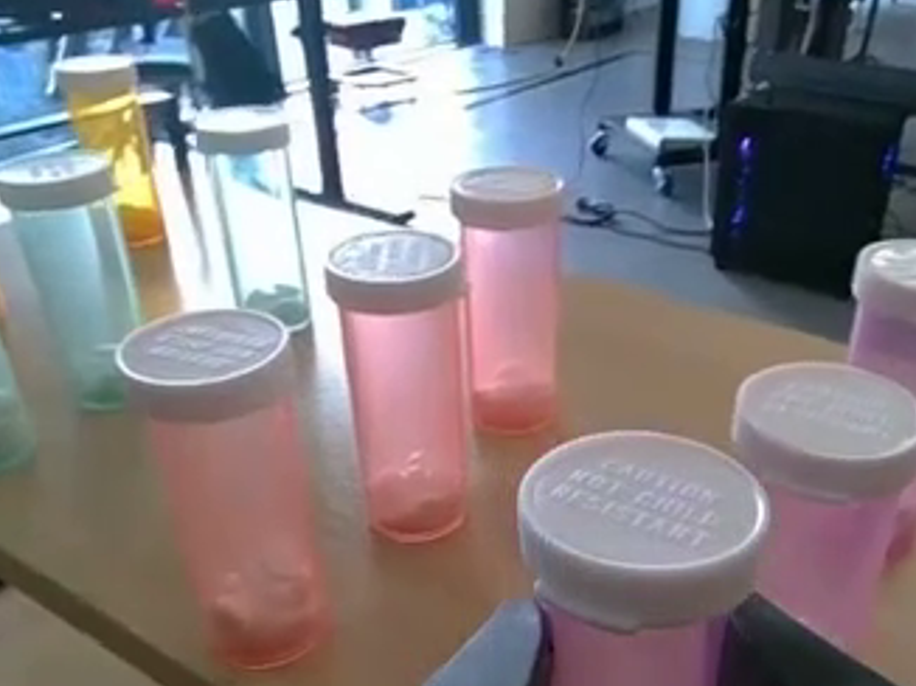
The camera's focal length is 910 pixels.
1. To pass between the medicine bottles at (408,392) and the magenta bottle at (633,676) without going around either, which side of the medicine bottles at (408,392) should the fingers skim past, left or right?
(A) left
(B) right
(B)
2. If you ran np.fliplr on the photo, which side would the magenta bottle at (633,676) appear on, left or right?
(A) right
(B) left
(B)
